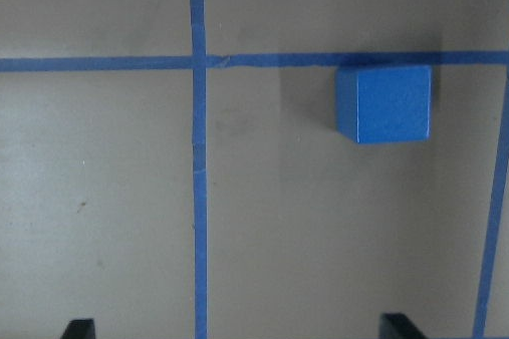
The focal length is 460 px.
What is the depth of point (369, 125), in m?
0.310
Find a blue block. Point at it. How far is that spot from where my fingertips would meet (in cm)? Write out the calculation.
Where the fingertips would meet: at (235, 329), depth ~ 16.0 cm
Blue block: at (382, 100), depth ~ 30.7 cm
Forward = object depth - fingertip depth = 30.7 - 16.0 = 14.7 cm
Right of the fingertips ~ 10.7 cm
Down from the fingertips ~ -9.6 cm
Straight-line distance = sqrt(forward**2 + right**2 + down**2) = sqrt(14.7**2 + 10.7**2 + (-9.6)**2) = 20.6 cm
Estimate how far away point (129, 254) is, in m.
0.383
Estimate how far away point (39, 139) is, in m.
0.362
